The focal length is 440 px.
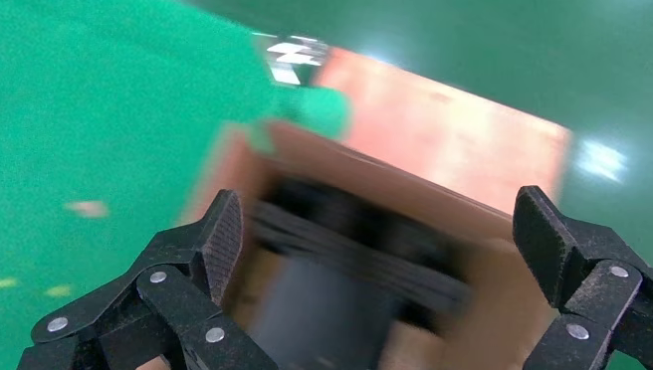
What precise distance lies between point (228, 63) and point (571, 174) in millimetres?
458

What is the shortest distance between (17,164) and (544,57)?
673 mm

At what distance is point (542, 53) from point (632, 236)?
0.858 ft

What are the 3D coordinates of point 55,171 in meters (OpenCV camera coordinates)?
(-0.324, -0.016, 0.534)

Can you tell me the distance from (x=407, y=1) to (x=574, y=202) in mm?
339

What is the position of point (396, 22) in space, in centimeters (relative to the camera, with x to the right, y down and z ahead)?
(9.3, -21.5, 56.4)

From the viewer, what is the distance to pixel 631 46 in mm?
553

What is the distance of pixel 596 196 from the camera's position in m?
0.529

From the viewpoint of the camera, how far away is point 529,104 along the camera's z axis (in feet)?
1.790

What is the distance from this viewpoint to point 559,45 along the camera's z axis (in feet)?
1.823

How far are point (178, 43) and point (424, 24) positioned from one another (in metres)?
0.318

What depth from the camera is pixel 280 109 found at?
21.55 inches

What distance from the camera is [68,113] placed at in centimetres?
54.3

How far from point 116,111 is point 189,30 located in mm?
136

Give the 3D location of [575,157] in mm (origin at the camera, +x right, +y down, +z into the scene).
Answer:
(319, -35, 535)

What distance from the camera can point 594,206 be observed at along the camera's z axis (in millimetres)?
527

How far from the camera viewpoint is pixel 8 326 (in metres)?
0.514

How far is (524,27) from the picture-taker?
56.0cm
